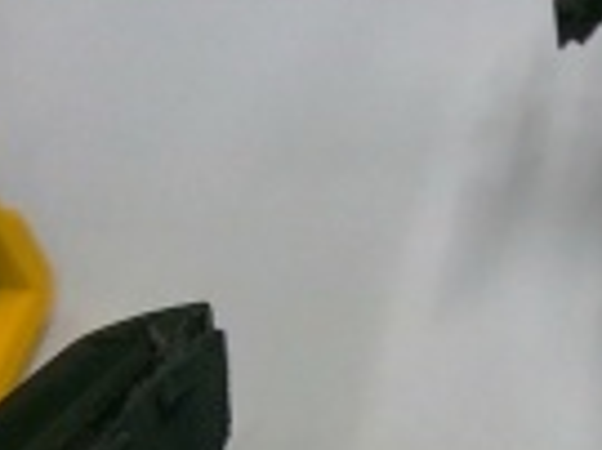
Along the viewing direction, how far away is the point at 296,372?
Depth: 38.3cm.
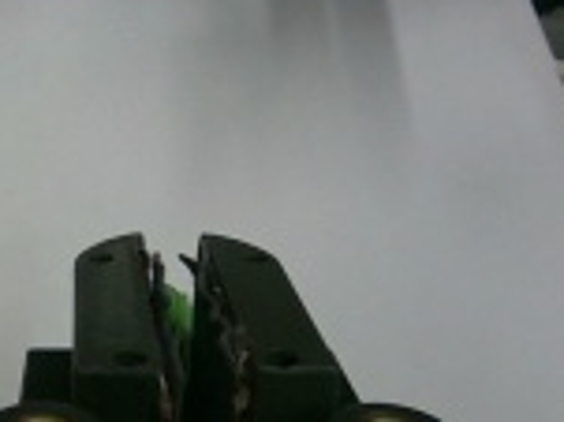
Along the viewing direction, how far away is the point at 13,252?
Depth: 18.0cm.
